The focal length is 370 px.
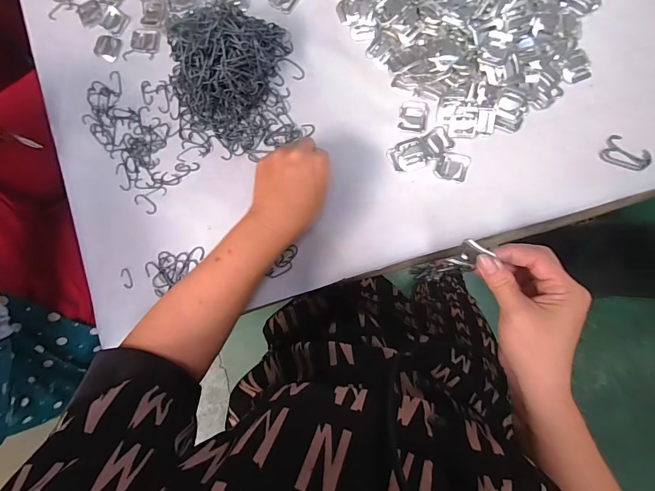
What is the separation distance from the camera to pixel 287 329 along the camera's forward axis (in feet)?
1.51

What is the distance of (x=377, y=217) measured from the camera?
0.43 meters

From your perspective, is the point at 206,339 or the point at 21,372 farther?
the point at 21,372

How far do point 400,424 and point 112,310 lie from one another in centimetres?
37.4

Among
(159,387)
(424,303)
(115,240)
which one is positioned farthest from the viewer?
(424,303)

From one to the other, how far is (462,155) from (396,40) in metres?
0.16

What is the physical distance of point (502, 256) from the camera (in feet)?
1.02

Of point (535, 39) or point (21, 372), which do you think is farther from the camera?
point (21, 372)

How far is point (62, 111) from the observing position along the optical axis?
485mm

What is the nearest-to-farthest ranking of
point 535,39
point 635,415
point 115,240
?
1. point 535,39
2. point 115,240
3. point 635,415

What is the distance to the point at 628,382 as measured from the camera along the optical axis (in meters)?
1.19

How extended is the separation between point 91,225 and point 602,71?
630mm

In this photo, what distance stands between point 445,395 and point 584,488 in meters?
0.11

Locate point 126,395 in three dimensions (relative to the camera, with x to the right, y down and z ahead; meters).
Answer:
(-0.145, 0.108, 0.263)

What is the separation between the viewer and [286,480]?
21.7 cm

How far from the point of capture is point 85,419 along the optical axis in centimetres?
23.9

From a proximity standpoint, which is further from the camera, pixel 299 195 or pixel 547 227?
pixel 547 227

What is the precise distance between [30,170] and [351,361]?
0.55m

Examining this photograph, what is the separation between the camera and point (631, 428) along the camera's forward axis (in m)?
1.19

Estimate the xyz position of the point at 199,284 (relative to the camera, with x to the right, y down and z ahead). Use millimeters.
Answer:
(-118, 36, 335)

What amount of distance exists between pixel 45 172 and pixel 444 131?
0.58 m

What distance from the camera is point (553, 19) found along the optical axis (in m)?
0.41

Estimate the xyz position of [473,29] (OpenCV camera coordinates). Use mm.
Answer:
(156, -232, 399)
